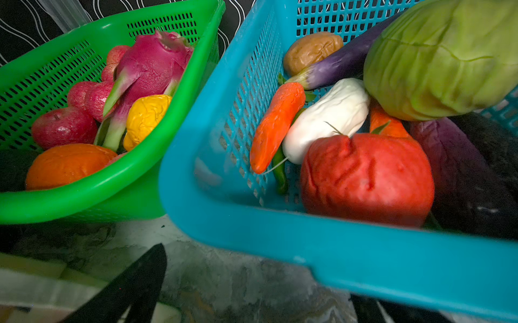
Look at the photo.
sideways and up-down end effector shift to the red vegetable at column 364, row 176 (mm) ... right: 59 and up: 33
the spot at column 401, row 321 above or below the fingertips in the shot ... below
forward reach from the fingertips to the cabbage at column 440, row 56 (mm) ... 60
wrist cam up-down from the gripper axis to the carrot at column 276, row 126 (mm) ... up: 38
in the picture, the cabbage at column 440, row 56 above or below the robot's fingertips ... above
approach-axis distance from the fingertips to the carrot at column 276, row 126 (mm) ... 82
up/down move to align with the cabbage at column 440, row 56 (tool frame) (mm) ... up: 87
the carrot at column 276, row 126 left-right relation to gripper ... right
